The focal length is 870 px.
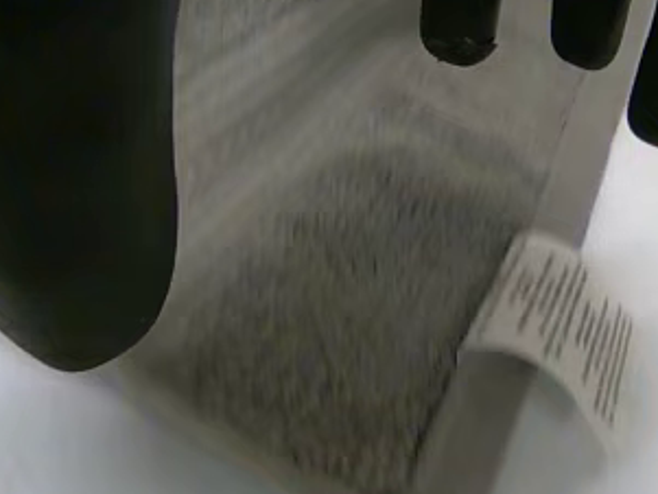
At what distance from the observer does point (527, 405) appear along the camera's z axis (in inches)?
7.27

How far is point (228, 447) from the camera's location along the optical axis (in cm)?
15.2

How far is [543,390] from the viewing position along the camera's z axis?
0.190 metres

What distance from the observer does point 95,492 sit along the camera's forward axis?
13.9 cm

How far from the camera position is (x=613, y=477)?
180 mm

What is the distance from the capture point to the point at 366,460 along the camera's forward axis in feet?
0.528

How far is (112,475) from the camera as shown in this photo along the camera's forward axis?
142 millimetres
